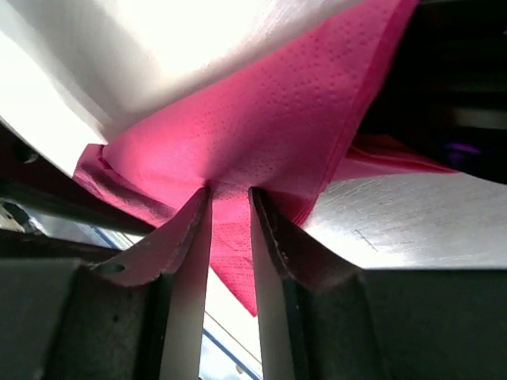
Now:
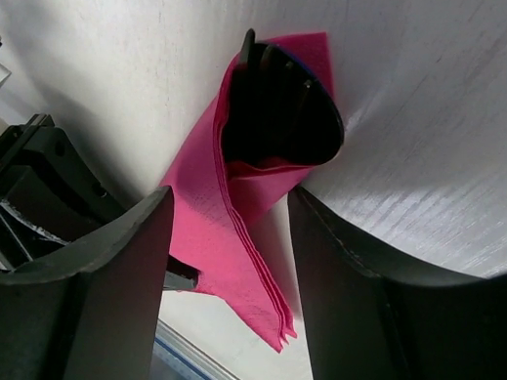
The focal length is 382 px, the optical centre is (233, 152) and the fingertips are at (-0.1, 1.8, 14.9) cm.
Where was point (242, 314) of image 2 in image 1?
[219, 267]
